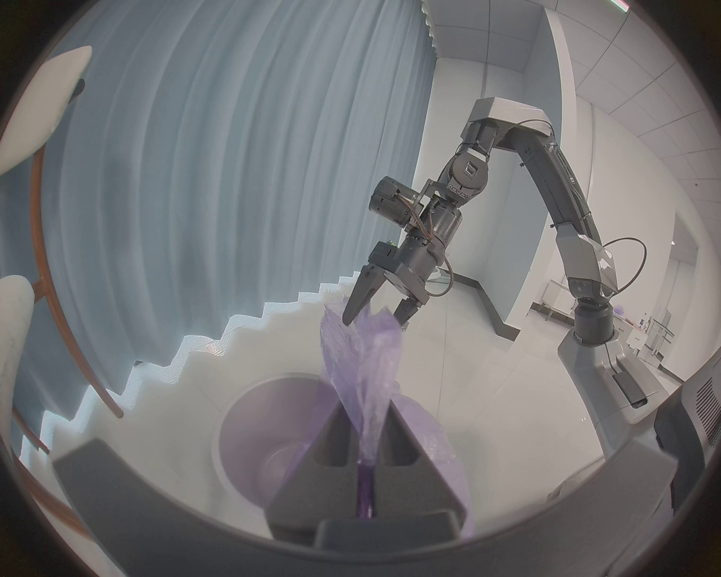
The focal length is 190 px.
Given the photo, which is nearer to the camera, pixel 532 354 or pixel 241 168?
pixel 241 168

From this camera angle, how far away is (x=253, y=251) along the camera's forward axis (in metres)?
0.638

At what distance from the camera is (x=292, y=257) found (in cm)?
82.0

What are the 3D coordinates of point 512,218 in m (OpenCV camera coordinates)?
(1.328, -0.617, 1.378)

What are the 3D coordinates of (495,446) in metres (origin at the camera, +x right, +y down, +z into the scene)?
(0.422, 0.493, 0.424)

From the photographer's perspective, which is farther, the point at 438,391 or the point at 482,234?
the point at 482,234

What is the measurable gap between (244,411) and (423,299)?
12.59 inches

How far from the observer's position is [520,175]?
1.273 meters

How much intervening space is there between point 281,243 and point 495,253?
1.894m

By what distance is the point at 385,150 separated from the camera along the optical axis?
1.142 metres

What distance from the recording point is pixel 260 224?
610mm

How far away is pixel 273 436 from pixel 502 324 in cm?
134.0

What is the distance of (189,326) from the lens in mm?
494

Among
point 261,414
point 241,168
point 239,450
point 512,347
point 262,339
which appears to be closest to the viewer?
point 239,450

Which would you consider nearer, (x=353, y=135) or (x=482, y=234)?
(x=353, y=135)

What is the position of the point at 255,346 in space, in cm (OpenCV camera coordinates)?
(-40.7, 22.6, 68.7)

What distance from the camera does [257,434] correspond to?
278 mm

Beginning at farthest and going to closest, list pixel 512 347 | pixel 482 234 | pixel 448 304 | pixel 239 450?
pixel 482 234 > pixel 448 304 > pixel 512 347 > pixel 239 450

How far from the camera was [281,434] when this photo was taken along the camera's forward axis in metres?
0.351

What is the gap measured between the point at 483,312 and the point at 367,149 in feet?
4.714

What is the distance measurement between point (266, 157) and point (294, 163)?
0.398 ft

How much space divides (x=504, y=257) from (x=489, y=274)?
1.135ft

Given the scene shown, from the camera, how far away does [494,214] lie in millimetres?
1729
